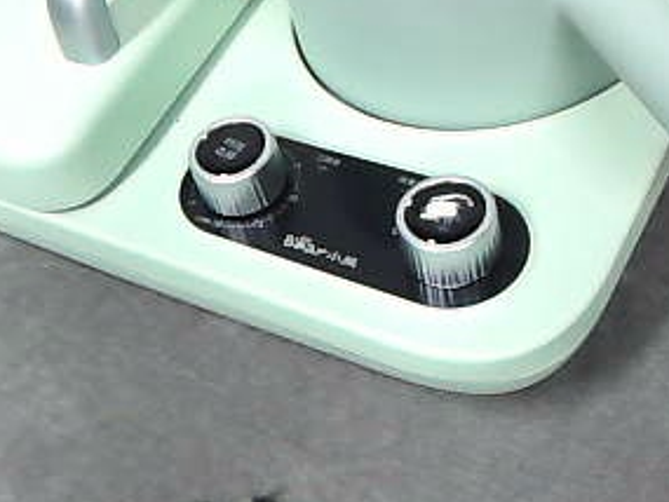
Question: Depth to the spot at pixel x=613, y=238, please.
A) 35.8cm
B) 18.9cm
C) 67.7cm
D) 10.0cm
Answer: A

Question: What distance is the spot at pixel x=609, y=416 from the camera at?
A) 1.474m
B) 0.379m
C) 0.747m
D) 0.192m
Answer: B

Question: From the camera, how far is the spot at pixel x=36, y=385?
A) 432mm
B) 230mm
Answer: A

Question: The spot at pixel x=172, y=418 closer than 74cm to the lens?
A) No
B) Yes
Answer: B

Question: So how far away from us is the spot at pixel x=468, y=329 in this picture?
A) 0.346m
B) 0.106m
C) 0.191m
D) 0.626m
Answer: A

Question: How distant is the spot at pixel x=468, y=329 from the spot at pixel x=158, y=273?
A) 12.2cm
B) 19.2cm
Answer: A

